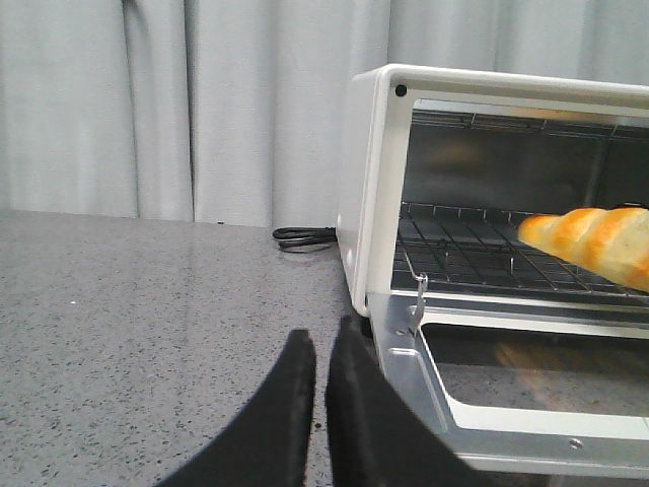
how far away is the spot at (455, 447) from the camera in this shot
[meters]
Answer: 0.228
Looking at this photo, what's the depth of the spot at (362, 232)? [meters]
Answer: 0.354
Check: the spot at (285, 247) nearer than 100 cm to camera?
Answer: Yes.
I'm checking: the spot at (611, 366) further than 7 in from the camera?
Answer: Yes.
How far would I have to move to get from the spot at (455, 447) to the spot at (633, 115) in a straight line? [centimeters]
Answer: 25.5
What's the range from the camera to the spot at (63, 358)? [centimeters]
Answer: 33.2
